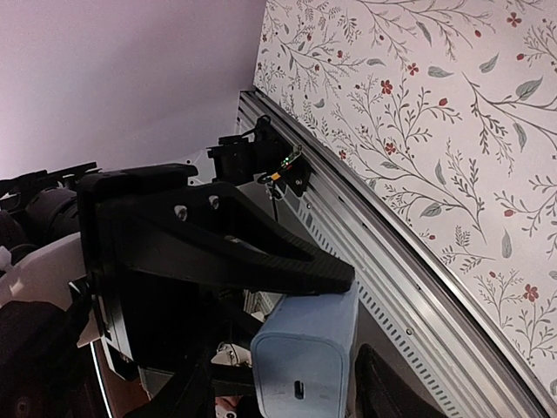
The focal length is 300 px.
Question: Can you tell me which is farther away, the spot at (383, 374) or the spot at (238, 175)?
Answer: Between the spot at (383, 374) and the spot at (238, 175), the more distant from the lens is the spot at (238, 175).

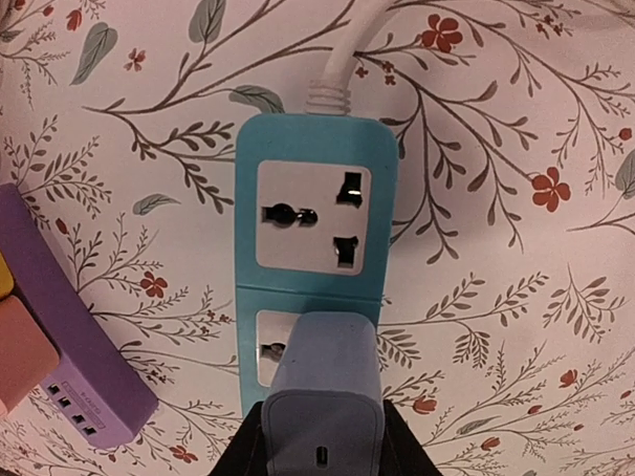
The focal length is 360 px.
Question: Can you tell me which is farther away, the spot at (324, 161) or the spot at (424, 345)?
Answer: Between the spot at (324, 161) and the spot at (424, 345), the more distant from the lens is the spot at (424, 345).

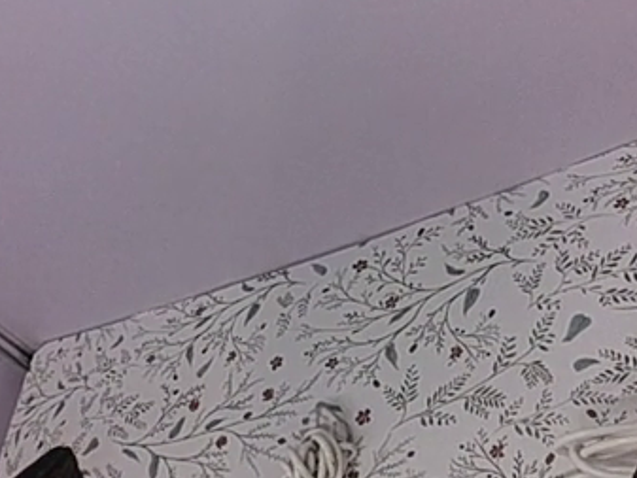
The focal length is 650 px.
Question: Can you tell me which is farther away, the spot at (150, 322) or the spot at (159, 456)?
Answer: Between the spot at (150, 322) and the spot at (159, 456), the more distant from the lens is the spot at (150, 322).

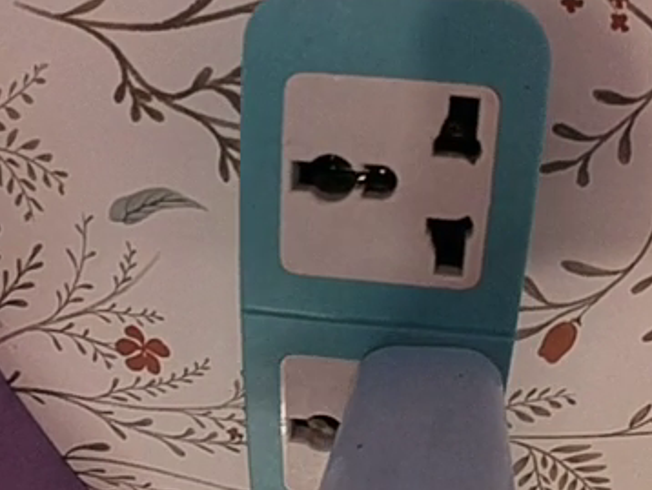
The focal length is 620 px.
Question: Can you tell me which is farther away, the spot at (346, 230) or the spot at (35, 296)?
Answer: Between the spot at (346, 230) and the spot at (35, 296), the more distant from the lens is the spot at (35, 296).

